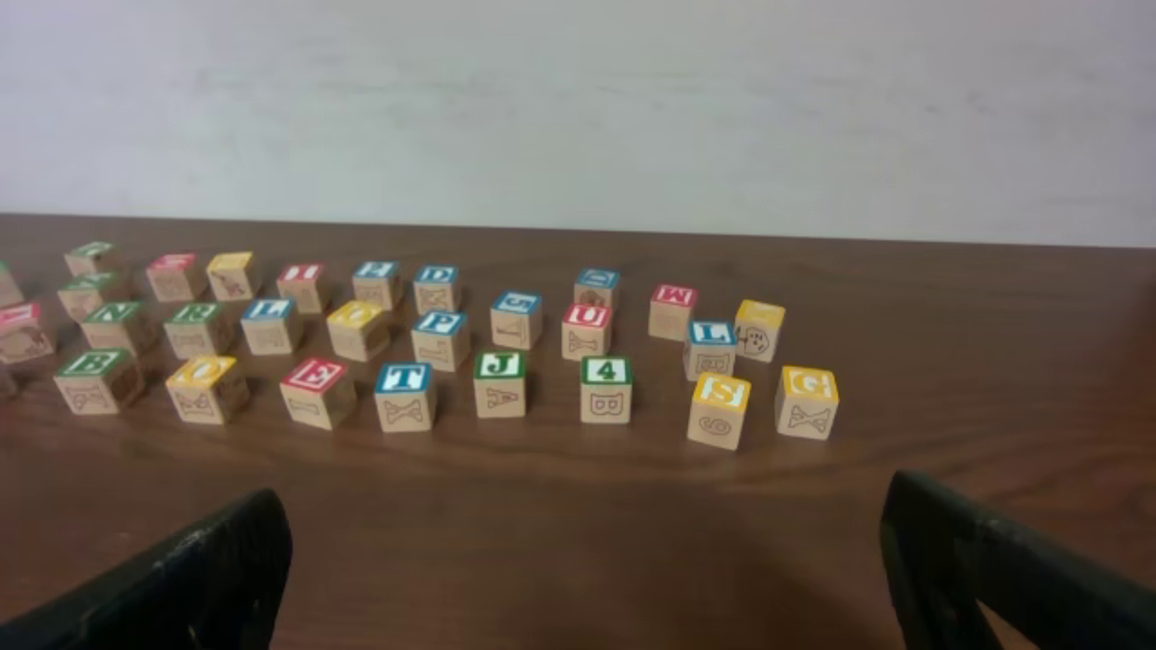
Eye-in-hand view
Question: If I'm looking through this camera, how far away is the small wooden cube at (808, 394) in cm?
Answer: 33.7

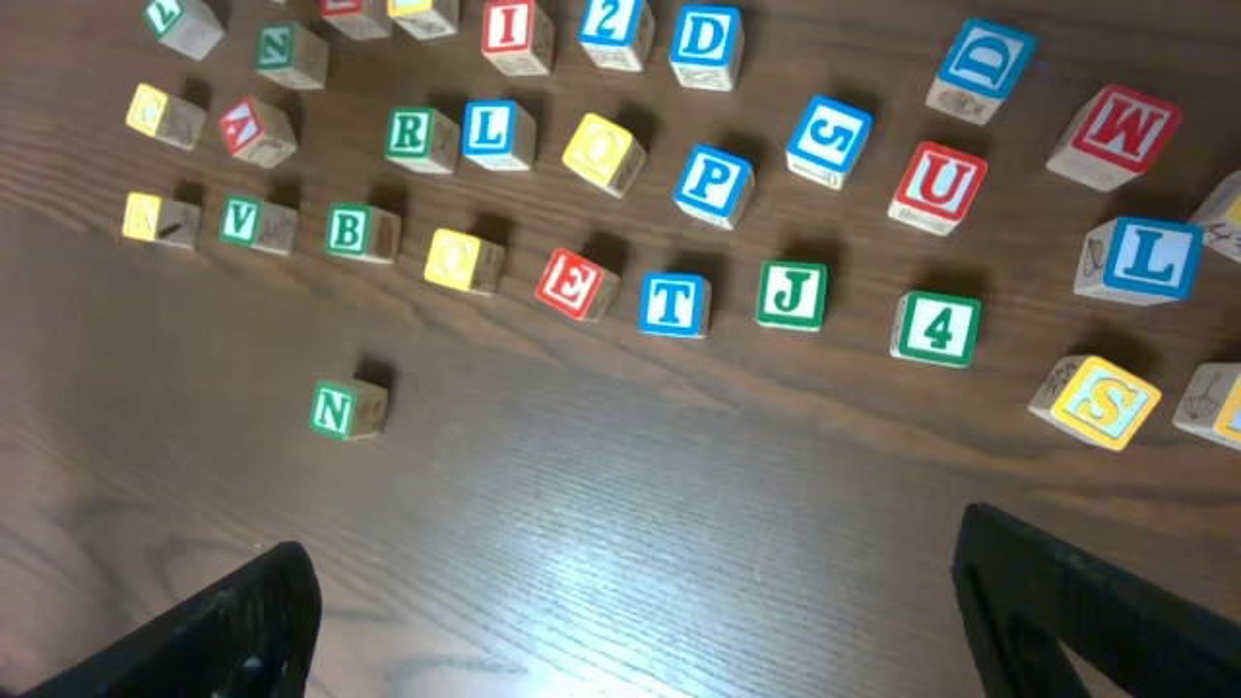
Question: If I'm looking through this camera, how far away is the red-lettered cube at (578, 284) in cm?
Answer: 32.7

